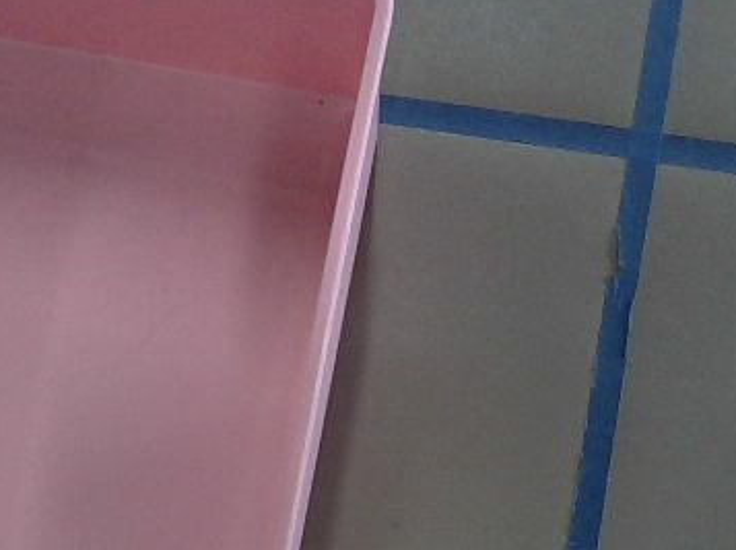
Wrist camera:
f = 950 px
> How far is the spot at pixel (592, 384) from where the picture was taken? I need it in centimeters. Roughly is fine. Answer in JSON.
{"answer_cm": 32}
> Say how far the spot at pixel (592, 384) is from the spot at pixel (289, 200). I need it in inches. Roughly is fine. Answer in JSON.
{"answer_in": 5}
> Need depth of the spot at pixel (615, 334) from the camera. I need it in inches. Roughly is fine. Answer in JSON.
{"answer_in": 13}
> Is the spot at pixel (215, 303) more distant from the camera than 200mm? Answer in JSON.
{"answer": true}
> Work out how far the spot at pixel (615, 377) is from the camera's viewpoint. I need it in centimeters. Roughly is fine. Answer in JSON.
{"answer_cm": 32}
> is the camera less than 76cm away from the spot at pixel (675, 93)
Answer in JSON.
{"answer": true}
